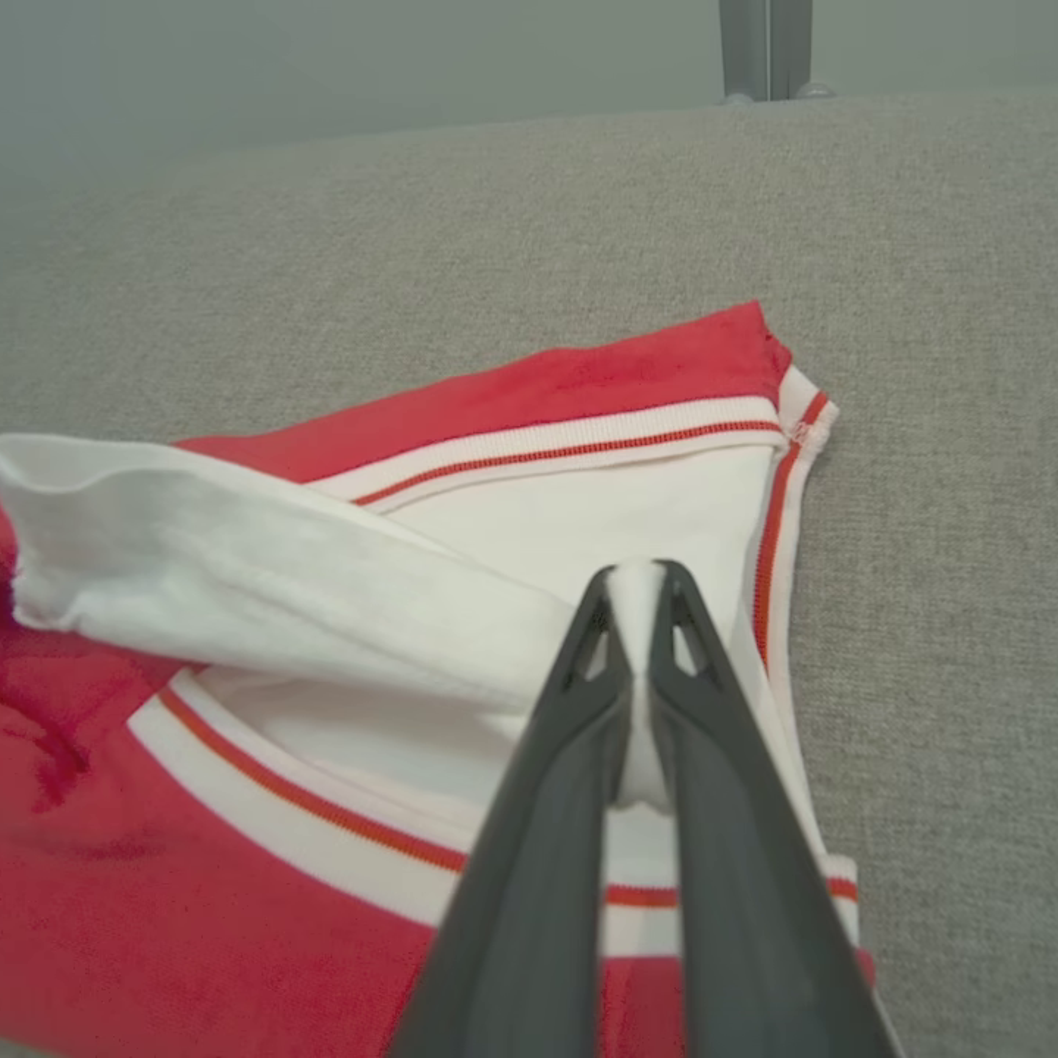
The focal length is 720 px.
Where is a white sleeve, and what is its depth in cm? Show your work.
Pixel: (260, 587)
Edge pixels: (248, 670), (288, 482)
Apparent size = sqrt((288 - 248)^2 + (670 - 482)^2) = 192 px
Physical size ≈ 3.8 cm
Distance = focal length * physical size / apparent size = 720 * 3.8 / 192 = 14.2 cm
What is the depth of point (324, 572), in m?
0.139
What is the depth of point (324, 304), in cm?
26.5
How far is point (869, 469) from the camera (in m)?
0.179
